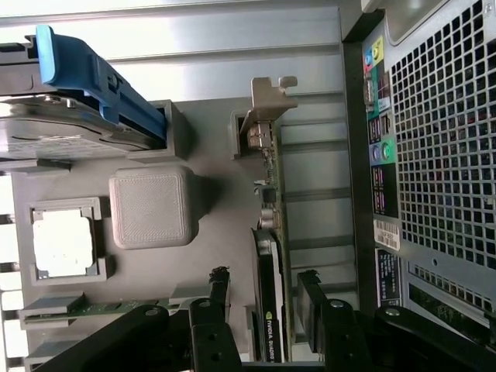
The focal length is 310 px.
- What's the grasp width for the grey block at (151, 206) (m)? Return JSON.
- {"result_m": 0.030}
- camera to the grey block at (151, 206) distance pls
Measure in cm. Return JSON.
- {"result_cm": 10.5}
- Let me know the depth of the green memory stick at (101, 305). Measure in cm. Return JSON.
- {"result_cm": 23.6}
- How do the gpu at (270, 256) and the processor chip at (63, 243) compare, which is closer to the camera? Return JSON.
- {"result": "gpu"}
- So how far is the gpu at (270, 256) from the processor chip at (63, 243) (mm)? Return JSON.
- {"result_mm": 161}
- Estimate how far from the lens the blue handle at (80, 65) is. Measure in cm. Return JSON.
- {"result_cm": 9.3}
